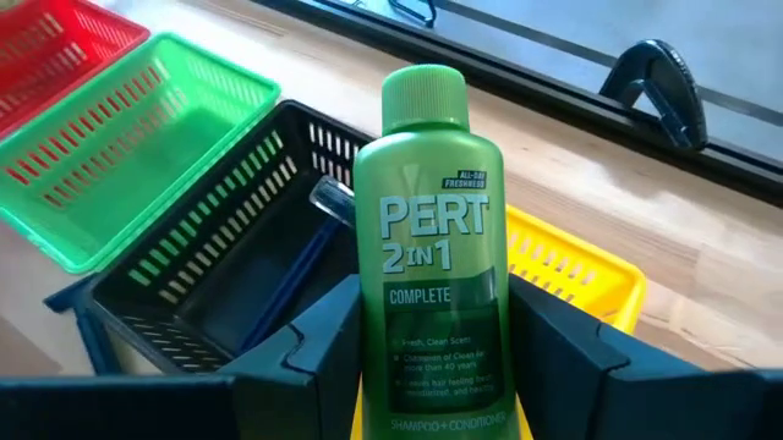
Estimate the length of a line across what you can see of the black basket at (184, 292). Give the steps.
Actual size ≈ 15.2 cm
Edges: (143, 352), (370, 138)
Apparent size = √((370 - 143)² + (352 - 138)²) = 312 px
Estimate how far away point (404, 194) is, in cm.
8.0
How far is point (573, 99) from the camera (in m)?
0.30
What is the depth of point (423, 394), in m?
0.08
